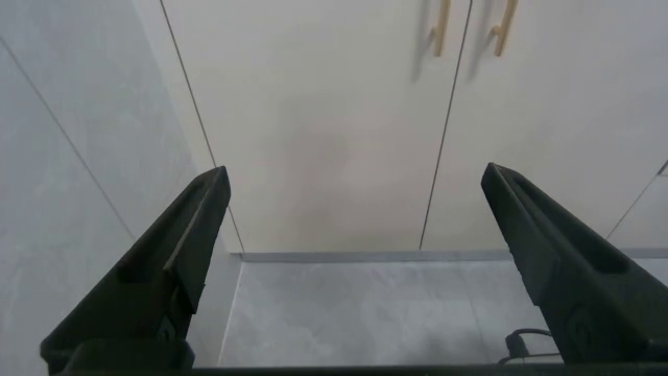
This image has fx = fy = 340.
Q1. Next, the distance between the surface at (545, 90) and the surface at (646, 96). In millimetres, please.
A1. 163 mm

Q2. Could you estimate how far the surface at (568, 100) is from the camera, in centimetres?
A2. 51.4 cm

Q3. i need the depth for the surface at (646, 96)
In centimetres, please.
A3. 51.1 cm

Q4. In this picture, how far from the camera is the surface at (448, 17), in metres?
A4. 0.434 m

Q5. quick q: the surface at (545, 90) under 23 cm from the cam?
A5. No

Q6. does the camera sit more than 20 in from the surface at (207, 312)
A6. Yes

